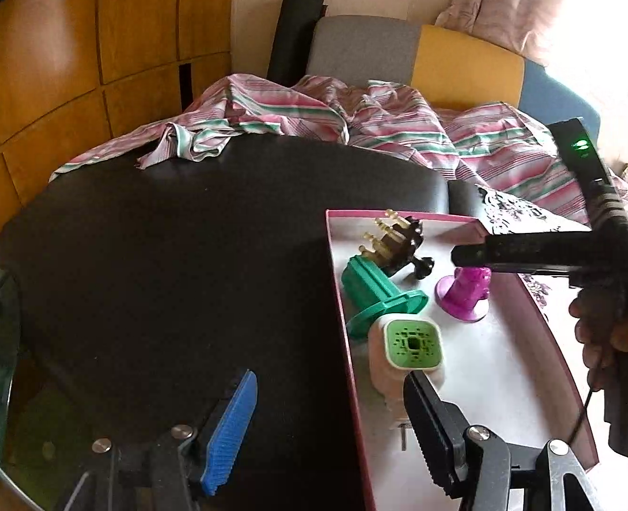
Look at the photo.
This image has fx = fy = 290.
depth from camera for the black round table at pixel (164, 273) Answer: ~27.6 centimeters
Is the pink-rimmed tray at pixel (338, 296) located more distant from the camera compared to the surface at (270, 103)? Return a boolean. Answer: false
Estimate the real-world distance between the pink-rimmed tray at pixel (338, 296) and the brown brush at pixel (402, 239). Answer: ~7.6 centimeters
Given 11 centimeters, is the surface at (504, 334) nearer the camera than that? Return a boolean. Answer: false
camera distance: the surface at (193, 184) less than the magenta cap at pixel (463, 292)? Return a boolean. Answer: false
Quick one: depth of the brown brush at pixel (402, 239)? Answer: ~23.8 centimeters
